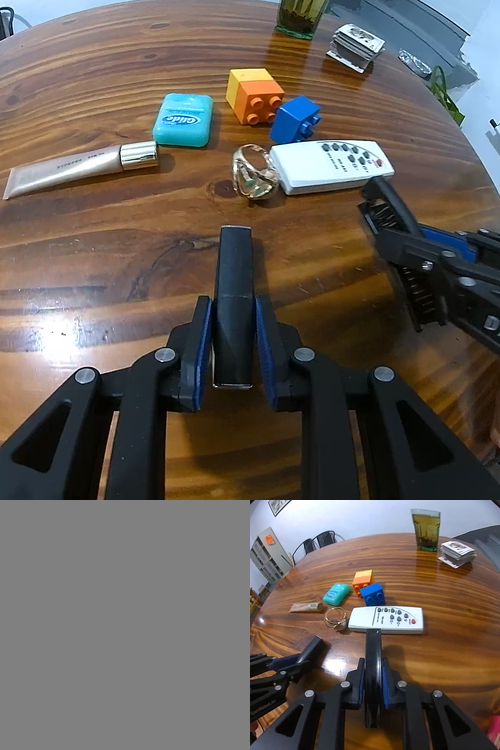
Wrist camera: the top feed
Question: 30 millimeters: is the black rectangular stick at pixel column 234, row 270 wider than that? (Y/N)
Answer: N

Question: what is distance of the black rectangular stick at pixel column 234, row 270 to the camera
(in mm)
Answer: Maybe 121 millimeters.

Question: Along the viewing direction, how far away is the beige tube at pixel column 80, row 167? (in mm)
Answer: Around 150 millimeters.

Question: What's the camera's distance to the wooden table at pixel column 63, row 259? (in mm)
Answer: The depth is 136 millimeters.

